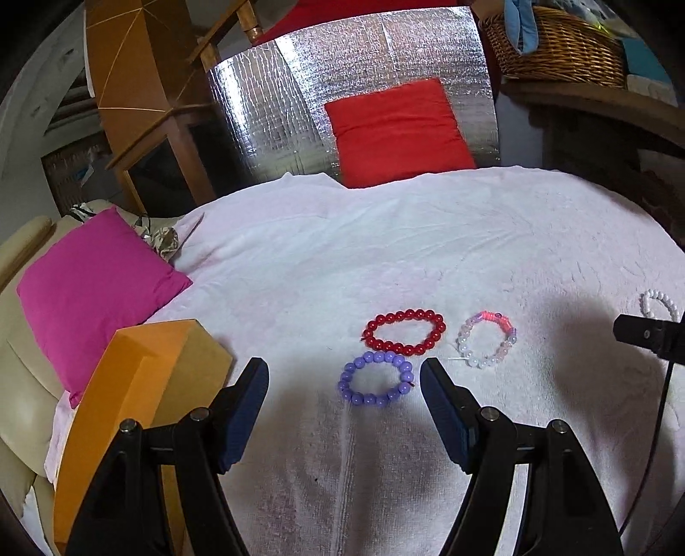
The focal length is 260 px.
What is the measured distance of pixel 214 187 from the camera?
0.813m

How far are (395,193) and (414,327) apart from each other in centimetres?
36.3

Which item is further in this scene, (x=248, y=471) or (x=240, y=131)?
(x=240, y=131)

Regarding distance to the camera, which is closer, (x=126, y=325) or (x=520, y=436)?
(x=520, y=436)

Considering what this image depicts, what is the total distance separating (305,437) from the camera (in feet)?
0.572

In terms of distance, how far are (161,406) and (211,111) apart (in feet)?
3.493

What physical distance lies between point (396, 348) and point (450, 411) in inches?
5.23

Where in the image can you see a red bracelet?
(405, 332)

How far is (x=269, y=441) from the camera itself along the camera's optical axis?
0.177 metres

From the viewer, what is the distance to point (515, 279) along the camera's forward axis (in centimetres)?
22.8

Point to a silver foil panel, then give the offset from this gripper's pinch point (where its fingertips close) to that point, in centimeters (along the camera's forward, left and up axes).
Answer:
(300, 99), offset (60.6, 14.7, 72.4)

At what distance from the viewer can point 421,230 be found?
35.3 cm

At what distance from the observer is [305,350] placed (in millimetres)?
243

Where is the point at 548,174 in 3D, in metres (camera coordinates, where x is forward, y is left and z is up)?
(0.434, -0.493, 0.284)

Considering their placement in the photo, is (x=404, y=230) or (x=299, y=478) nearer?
(x=299, y=478)

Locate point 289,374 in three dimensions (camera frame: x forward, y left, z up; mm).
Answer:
(226, 47, -74)

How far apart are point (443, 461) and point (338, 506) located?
0.240 feet

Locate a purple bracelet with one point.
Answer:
(377, 377)

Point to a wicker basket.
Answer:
(561,47)

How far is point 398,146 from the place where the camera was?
2.158 ft

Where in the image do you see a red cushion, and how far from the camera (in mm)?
[398,128], 661 mm

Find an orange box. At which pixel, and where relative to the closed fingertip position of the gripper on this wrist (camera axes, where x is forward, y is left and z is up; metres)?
[129,385], offset (0.131, 0.298, -0.095)

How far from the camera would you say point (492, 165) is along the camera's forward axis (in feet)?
2.615
